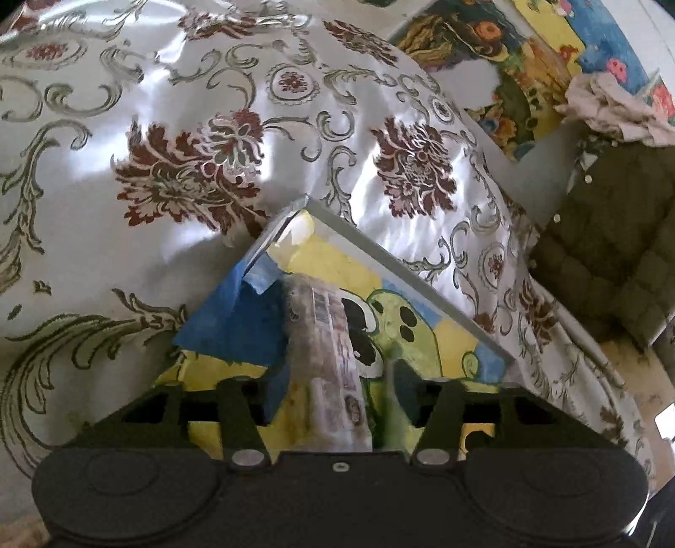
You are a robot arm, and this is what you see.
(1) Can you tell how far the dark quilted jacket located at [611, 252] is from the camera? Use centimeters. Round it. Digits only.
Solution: 51
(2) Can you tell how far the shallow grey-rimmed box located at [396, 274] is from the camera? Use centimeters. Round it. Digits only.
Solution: 34
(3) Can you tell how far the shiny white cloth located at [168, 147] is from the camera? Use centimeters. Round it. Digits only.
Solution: 23
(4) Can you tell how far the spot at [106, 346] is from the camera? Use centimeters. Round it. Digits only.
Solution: 11
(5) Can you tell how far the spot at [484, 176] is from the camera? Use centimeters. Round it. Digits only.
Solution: 50
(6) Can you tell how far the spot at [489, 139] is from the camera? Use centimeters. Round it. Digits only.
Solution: 78
